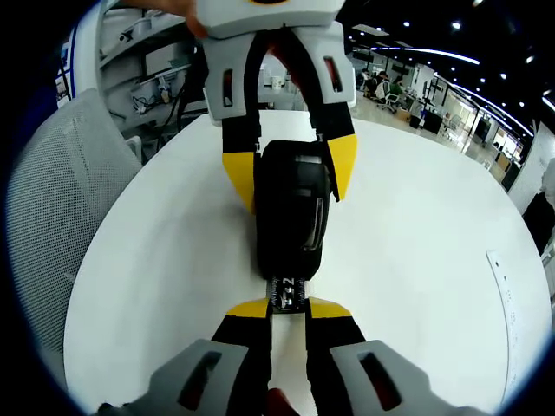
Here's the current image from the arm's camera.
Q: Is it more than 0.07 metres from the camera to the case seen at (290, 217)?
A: Yes.
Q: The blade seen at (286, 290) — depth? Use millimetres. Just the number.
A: 119
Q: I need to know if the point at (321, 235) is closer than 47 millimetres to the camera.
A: No.
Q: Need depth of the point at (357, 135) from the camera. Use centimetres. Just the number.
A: 35.7
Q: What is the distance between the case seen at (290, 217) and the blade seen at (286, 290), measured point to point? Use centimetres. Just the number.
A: 5.2
